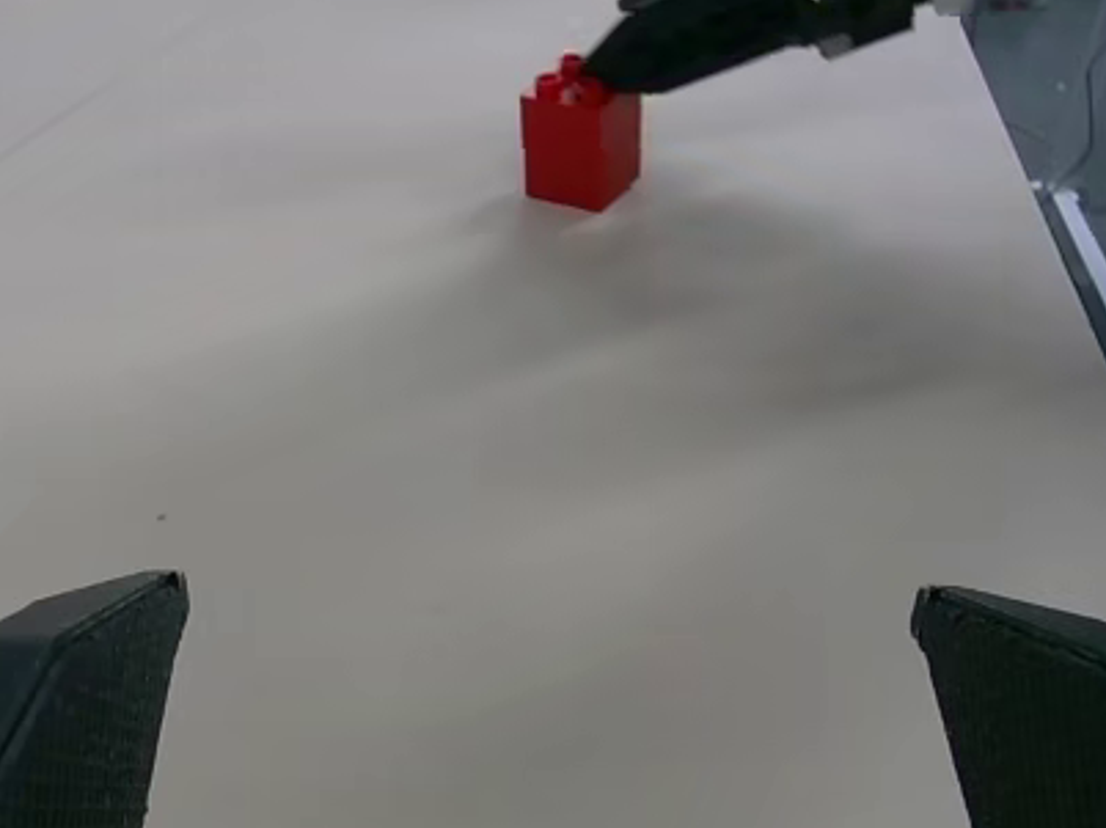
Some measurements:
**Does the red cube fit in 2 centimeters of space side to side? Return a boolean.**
false

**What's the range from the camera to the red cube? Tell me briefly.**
The red cube lies at roughly 37.8 centimeters from the camera.

